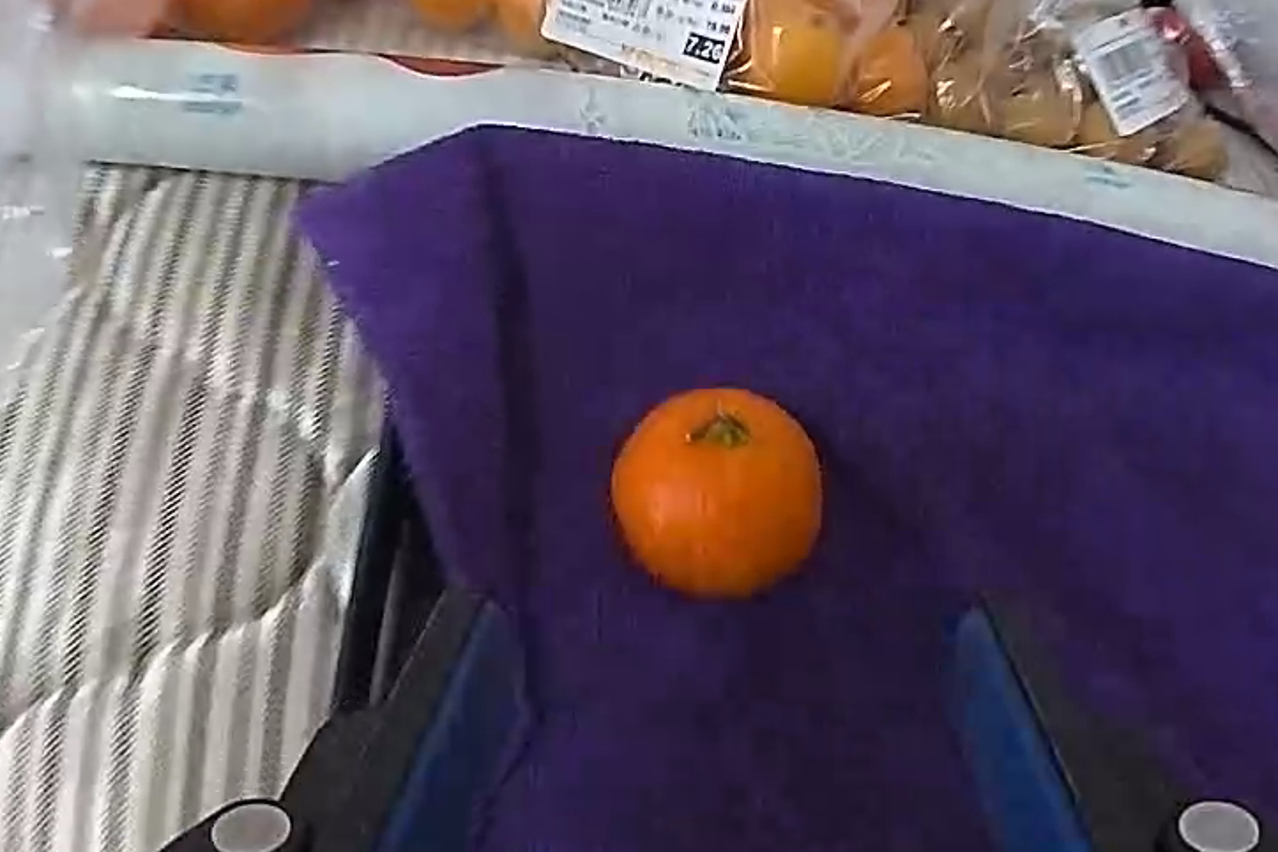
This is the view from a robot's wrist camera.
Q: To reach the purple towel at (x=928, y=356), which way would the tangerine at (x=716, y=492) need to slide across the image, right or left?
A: right
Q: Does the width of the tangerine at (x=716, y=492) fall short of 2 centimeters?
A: no
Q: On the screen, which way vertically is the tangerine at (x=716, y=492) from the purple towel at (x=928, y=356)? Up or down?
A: down
